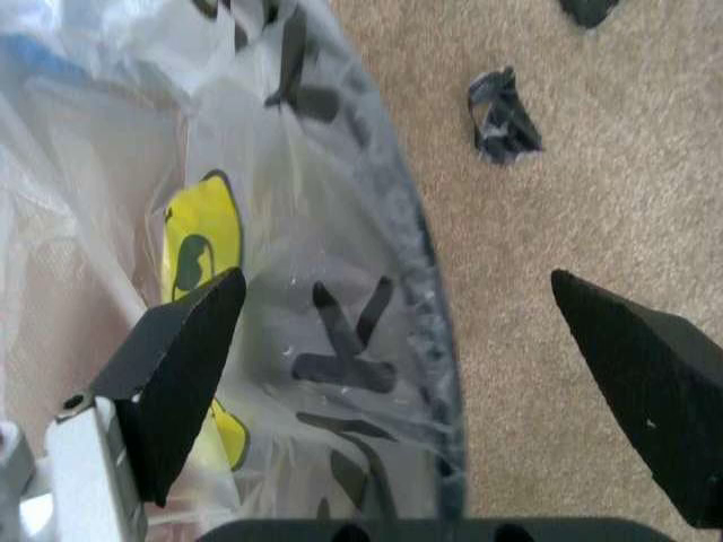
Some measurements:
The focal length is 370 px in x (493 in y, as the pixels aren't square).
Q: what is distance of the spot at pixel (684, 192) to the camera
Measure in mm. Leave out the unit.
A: 291
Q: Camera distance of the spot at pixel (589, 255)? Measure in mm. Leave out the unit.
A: 303
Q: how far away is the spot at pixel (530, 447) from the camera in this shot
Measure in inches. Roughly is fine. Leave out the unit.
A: 12
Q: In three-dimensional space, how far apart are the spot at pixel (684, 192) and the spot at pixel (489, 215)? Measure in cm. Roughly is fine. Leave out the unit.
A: 15
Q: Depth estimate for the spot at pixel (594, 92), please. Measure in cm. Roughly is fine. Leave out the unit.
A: 31
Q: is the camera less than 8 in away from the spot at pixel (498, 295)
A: No.
